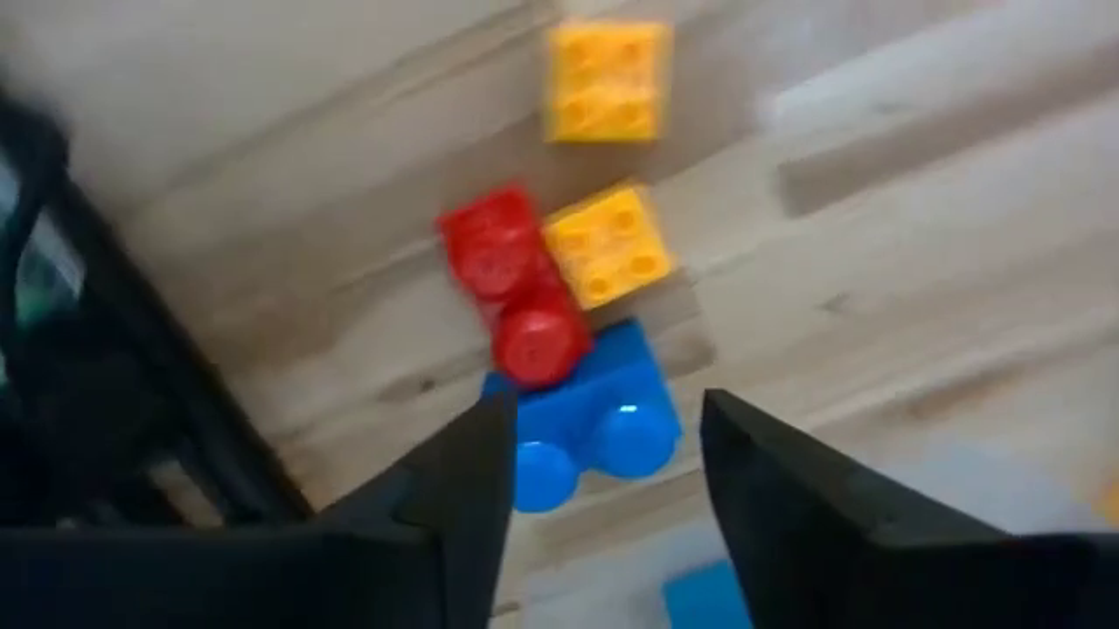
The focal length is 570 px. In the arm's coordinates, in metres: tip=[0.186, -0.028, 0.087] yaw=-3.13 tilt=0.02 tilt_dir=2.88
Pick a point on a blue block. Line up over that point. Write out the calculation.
Blue block: pixel (597, 421)
Spot straight below the gripper: (590, 289)
Gap right in the image ≈ 0.001 m
Gap up in the image ≈ -0.034 m
Image right, in the arm's axes = (cos(yaw), sin(yaw)) = (cos(-3.13), sin(-3.13)) = (-1.000, -0.012)
Image up, in the arm's axes = (-sin(yaw), cos(yaw)) = (0.012, -1.000)
Move = gap right × image right + gap up × image up = 0.001 × (-1.000, -0.012) + (-0.034) × (0.012, -1.000) = (-0.001, 0.034) m
Target = tip + move = (0.186, -0.028) + (-0.001, 0.034) = (0.185, 0.006) m
Length of the move = √((-0.001)² + 0.034²) = 0.034 m
Lined up before the move (within 0.02 m)? 0.034 ≥ 0.02, so no
